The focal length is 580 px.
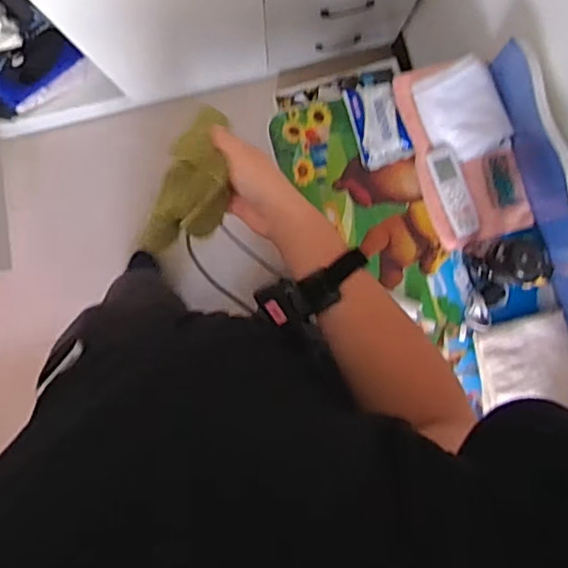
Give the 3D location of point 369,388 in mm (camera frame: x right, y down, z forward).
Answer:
(82, 92, 561)

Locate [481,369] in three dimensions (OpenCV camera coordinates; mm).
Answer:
(350, 141, 1029)

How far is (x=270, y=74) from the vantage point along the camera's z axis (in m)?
1.426

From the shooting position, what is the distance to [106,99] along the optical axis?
1.437m

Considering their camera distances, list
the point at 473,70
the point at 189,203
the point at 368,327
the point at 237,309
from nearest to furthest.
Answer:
the point at 368,327 < the point at 189,203 < the point at 237,309 < the point at 473,70

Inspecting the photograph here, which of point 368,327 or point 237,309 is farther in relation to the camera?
point 237,309

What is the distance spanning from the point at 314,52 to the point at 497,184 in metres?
0.624

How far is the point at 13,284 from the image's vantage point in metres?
1.581

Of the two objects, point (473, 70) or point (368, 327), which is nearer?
point (368, 327)

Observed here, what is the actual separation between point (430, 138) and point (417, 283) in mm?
261

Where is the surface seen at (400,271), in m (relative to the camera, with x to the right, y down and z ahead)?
(0.214, -0.027, 1.037)

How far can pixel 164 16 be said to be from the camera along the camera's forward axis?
1.126 meters

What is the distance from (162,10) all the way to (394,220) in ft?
2.045

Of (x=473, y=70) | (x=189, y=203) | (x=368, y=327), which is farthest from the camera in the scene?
(x=473, y=70)

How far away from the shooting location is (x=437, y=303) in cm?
104.0

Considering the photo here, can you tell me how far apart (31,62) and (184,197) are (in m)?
0.916

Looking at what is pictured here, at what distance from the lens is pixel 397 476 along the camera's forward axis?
49.5 cm

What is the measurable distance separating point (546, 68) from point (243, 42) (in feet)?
2.272

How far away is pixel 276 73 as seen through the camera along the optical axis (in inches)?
56.17

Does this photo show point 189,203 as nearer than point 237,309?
Yes

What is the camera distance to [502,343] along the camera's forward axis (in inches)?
40.62

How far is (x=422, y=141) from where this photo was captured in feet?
3.250

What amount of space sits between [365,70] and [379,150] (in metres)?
0.603
